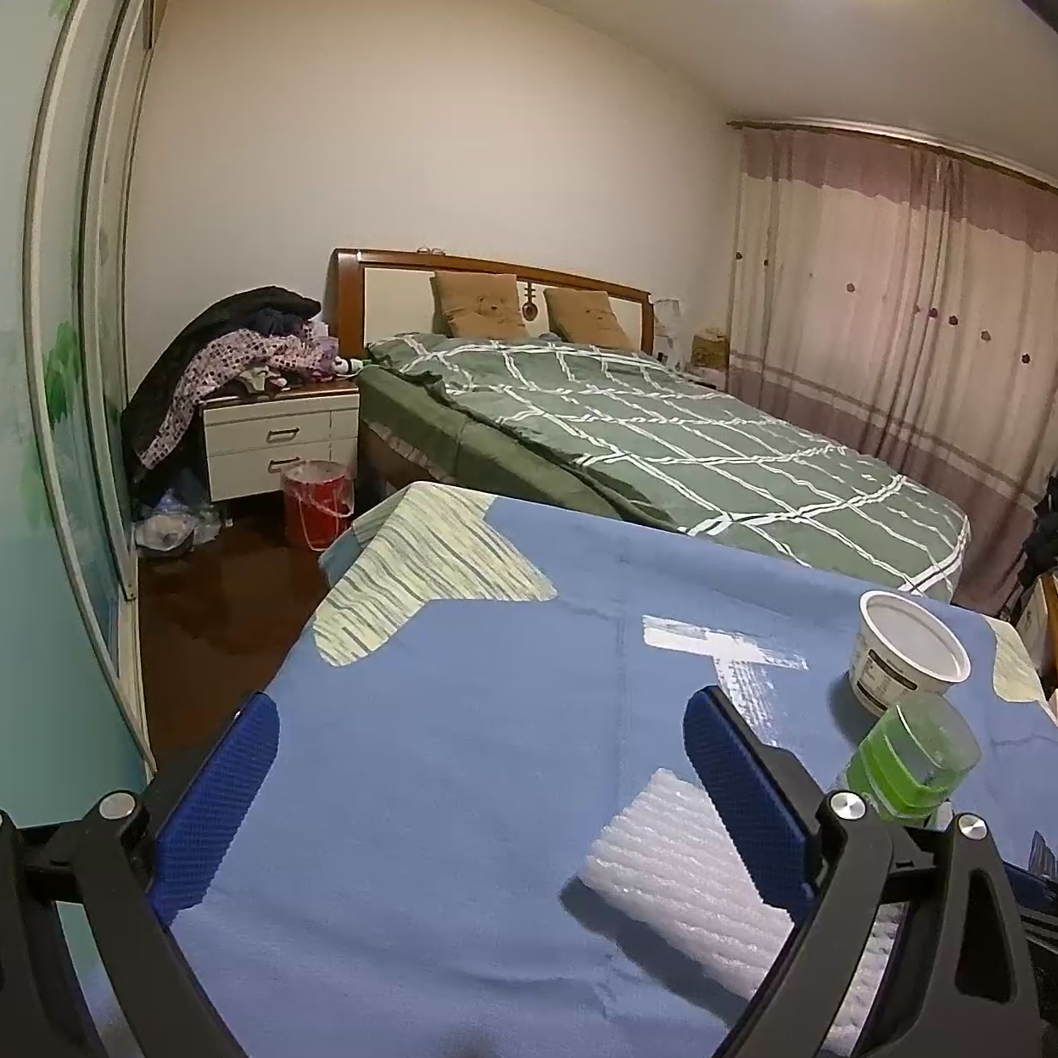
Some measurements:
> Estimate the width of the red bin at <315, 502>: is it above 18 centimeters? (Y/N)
Y
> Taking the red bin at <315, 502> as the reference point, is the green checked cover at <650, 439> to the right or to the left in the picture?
Right
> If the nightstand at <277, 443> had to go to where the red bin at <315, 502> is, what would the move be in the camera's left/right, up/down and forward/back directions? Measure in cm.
Right: 15.7 centimeters, down: 21.9 centimeters and back: 0.9 centimeters
